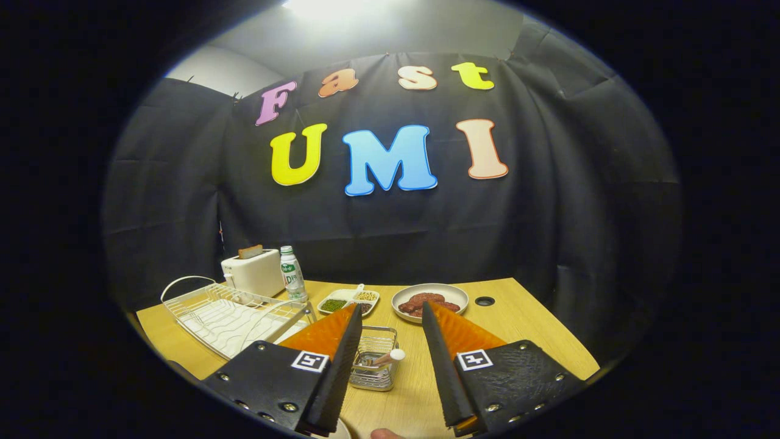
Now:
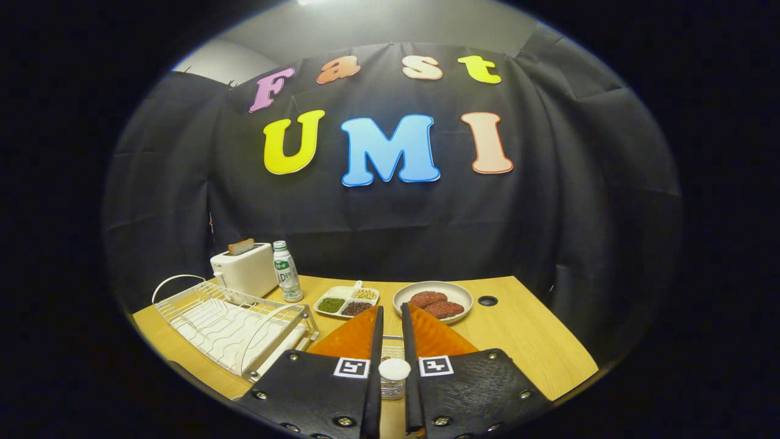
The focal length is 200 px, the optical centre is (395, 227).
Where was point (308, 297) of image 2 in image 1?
[312, 299]
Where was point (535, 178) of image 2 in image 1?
[531, 181]
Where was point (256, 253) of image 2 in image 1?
[264, 257]
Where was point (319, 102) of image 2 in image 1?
[321, 115]
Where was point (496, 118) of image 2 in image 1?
[490, 124]
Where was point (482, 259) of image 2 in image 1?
[481, 262]
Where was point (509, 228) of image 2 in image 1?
[507, 232]
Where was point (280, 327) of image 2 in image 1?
[281, 322]
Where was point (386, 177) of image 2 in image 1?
[386, 186]
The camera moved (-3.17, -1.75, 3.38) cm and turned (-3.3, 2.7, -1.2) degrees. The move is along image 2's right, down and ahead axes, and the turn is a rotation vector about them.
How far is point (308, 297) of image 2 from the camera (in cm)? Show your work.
Same point in image 1: (312, 299)
Lens distortion: too large to triangulate
Depth ~ 51.6 cm
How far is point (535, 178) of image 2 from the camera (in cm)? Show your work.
Same point in image 1: (531, 181)
Lens distortion: too large to triangulate
Depth ~ 61.8 cm
